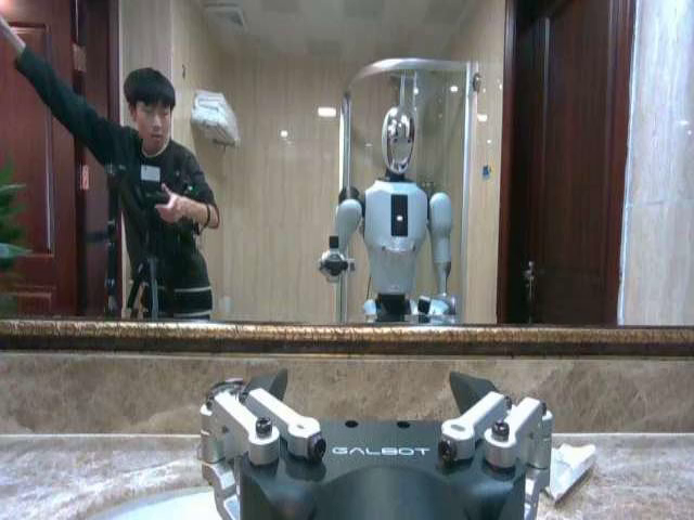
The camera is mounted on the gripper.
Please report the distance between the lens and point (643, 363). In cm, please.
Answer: 46.9 centimetres.
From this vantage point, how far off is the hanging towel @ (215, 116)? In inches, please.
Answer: 92.3 inches.
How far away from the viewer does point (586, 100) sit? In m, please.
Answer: 1.511 metres.
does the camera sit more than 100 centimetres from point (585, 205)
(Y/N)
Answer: Y.
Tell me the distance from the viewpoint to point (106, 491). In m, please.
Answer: 0.336 metres.
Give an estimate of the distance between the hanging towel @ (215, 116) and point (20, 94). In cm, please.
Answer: 96.5 centimetres.
